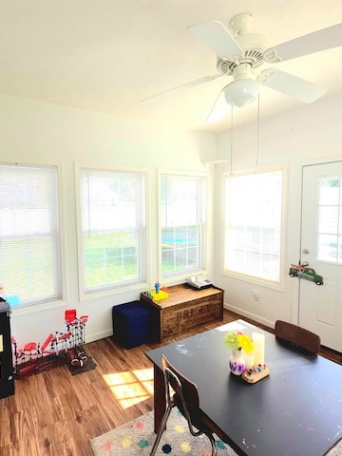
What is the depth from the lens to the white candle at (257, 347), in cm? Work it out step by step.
Opposite edges: (257, 332), (257, 367)
Actual size across the line of sight ≈ 19.5 cm
Apparent size = 367 − 332 = 35 px
Focal length ≈ 260 px
Depth = focal length × actual size / apparent size = 260 × 19.5 / 35 = 144.9 cm
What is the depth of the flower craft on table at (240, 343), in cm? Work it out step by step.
Opposite edges: (225, 342), (252, 342)
Actual size across the line of sight ≈ 15.1 cm
Apparent size = 252 − 225 = 27 px
Depth = focal length × actual size / apparent size = 260 × 15.1 / 27 = 145.4 cm
